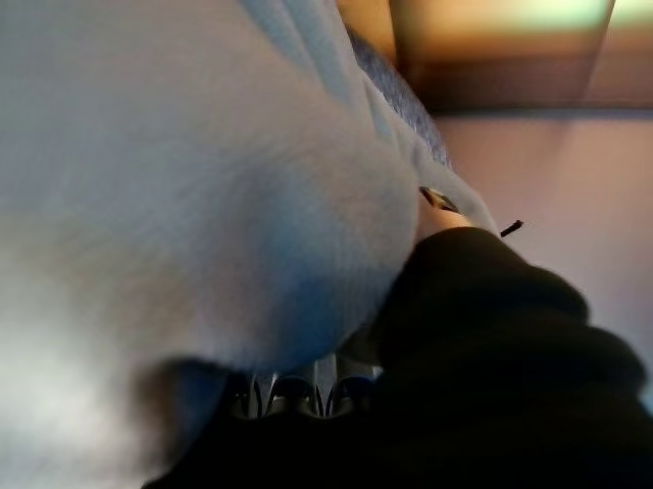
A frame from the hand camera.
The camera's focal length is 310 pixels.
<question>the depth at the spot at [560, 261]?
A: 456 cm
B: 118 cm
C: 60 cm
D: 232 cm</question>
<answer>C</answer>
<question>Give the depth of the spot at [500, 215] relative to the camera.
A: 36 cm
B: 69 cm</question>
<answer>B</answer>
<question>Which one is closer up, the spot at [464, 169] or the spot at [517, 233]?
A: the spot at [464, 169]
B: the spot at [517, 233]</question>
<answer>B</answer>
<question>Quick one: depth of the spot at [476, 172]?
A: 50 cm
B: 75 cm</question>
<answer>B</answer>
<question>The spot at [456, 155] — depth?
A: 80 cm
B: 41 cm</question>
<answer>A</answer>
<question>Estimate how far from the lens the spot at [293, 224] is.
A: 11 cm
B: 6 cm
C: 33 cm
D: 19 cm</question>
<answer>B</answer>
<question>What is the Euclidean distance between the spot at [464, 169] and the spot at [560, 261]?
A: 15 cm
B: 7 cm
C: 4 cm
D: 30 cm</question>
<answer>D</answer>
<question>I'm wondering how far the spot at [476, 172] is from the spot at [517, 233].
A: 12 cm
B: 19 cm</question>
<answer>B</answer>
